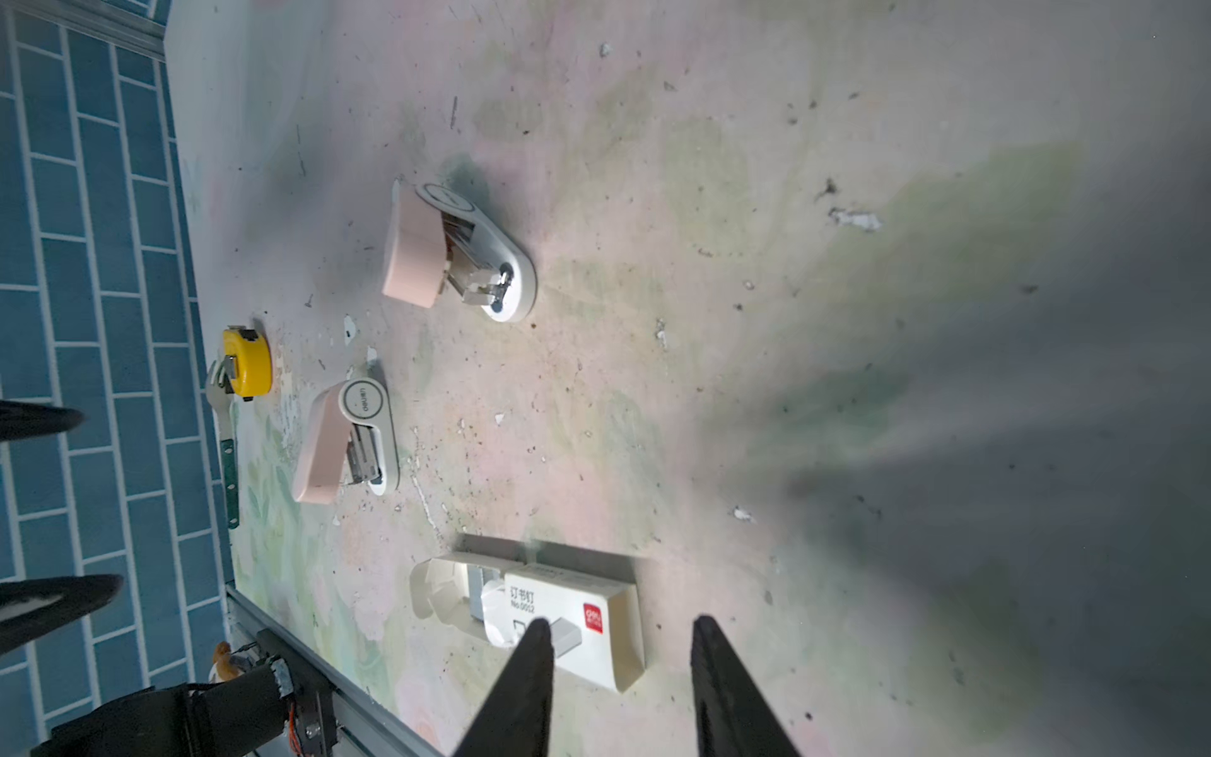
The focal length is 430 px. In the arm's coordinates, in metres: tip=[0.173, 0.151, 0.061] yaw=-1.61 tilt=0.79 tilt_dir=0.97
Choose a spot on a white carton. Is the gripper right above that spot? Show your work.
White carton: pixel (586, 605)
Spot straight below the gripper: (713, 559)
Error right in the image ≈ -0.037 m
Error up in the image ≈ -0.019 m
Image right, in the arm's axes = (cos(yaw), sin(yaw)) = (cos(-1.61), sin(-1.61)) = (-0.039, -0.999)
Image up, in the arm's axes = (-sin(yaw), cos(yaw)) = (0.999, -0.039)
Move = error right × image right + error up × image up = -0.037 × (-0.039, -0.999) + (-0.019) × (0.999, -0.039) = (-0.018, 0.038) m
Goal = tip + move = (0.173, 0.151) + (-0.018, 0.038) = (0.155, 0.189) m
Distance to move = √((-0.018)² + 0.038²) = 0.042 m
Lined up (within 0.02 m)? 0.042 ≥ 0.02, so no
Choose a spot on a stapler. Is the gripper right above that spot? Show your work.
Stapler: pixel (351, 432)
Spot straight below the gripper: (713, 559)
Error right in the image ≈ -0.211 m
Error up in the image ≈ 0.019 m
Image right, in the arm's axes = (cos(yaw), sin(yaw)) = (cos(-1.61), sin(-1.61)) = (-0.039, -0.999)
Image up, in the arm's axes = (-sin(yaw), cos(yaw)) = (0.999, -0.039)
Move = error right × image right + error up × image up = -0.211 × (-0.039, -0.999) + 0.019 × (0.999, -0.039) = (0.027, 0.210) m
Goal = tip + move = (0.173, 0.151) + (0.027, 0.210) = (0.200, 0.361) m
Distance to move = √(0.027² + 0.210²) = 0.212 m
Lined up (within 0.02 m)? 0.212 ≥ 0.02, so no
